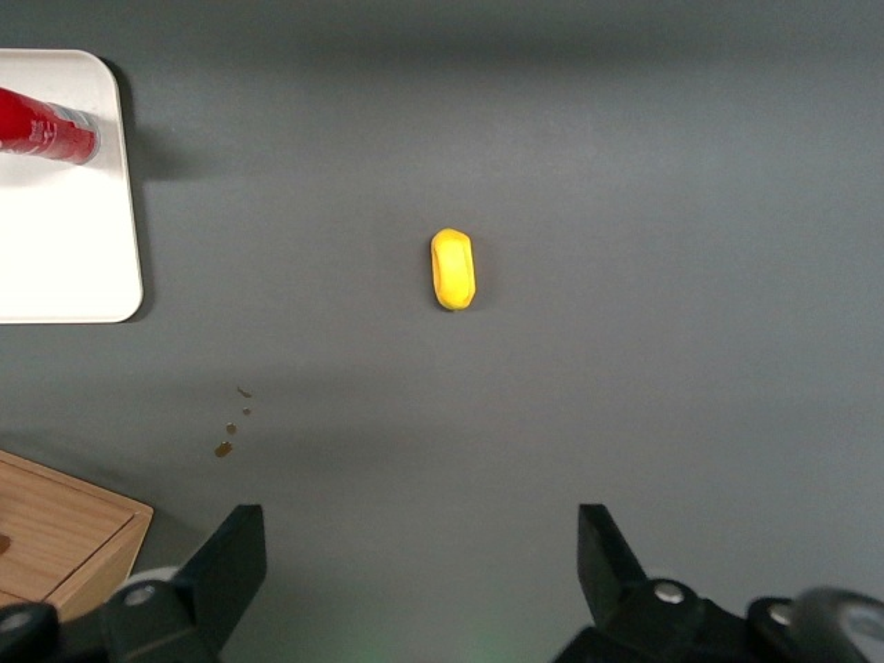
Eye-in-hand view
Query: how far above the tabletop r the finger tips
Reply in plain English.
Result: The drop is 0.436m.
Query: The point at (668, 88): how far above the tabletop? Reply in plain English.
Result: Its height is 0.000m.
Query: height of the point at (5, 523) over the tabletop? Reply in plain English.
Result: It's 0.096m up.
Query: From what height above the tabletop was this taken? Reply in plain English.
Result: The camera is at 0.578m.
